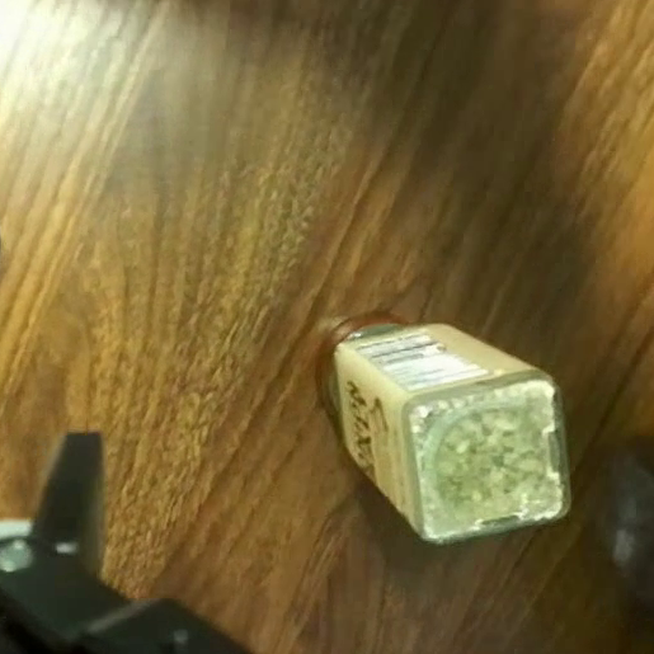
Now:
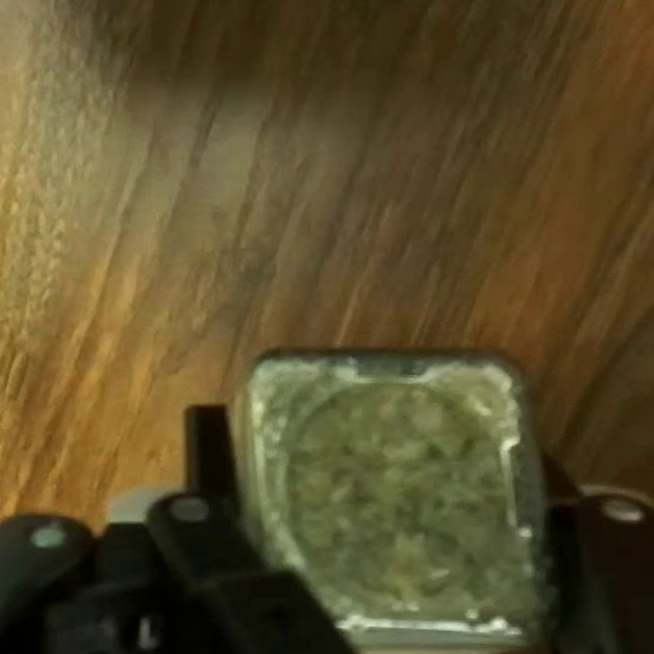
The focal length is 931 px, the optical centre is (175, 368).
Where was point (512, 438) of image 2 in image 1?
moved
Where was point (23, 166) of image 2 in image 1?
[284, 164]
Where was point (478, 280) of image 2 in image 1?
[590, 261]
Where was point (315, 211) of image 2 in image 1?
[492, 210]
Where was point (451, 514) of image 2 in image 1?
moved
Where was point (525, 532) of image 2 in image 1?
on the gripper
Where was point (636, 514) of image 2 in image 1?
on the gripper
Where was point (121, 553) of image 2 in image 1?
on the gripper
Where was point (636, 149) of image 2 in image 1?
out of view
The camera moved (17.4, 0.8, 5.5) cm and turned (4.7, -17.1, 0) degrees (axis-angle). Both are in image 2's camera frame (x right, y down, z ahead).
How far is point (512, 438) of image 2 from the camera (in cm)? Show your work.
Match in image 1: it moved, so can't triangulate
Estimated depth ≈ 13.4 cm
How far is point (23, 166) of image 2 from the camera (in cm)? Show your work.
Match in image 1: (284, 164)
Lens distortion: small
With the camera's turn undone = (284, 164) rotated by (-4.7, 17.1, 0) degrees = (581, 230)
Shift in x = 581 − 23 = 558 px
Pixels from centre = 581 − 175 = 406 px
Depth = (focal length × move right − pixels from centre × move ahead) ÷ shift = (931 × 17.4 − 406 × 5.5) ÷ 558 = (16199.4 − 2233) ÷ 558 = 13966.4 ÷ 558 = 25.0 cm
